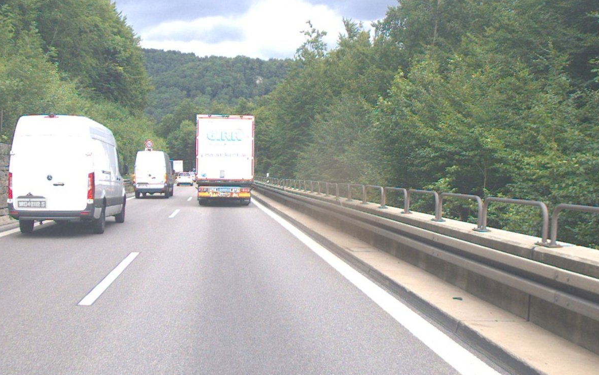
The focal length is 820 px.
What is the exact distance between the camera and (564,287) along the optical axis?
23.8 ft

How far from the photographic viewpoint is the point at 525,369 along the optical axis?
641 centimetres

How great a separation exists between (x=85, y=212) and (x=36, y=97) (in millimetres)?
13504

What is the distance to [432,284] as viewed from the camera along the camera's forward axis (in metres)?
10.4

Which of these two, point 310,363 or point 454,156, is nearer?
point 310,363

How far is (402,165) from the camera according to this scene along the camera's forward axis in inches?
1356

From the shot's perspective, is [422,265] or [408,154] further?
[408,154]

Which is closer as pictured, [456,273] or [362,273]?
[456,273]

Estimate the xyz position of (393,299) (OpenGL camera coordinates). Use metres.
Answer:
(1.16, -1.31, -10.20)

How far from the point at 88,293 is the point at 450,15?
49.1m

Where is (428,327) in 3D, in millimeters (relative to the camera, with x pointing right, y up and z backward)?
(1305, -1351, -8407)

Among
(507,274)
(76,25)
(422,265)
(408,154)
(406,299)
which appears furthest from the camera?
(76,25)

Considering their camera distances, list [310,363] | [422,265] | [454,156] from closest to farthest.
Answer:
[310,363]
[422,265]
[454,156]

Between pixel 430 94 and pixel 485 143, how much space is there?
20.6 feet

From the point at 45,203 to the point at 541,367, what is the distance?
12755mm

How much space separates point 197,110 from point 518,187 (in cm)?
1538

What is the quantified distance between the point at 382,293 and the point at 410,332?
2.59 m

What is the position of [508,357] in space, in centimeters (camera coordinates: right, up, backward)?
(172, -133, -688)

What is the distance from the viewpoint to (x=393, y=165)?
119 ft

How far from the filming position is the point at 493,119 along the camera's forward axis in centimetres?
3042

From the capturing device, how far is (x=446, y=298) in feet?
31.0

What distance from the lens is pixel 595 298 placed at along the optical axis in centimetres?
671

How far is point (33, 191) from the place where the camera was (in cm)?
1668
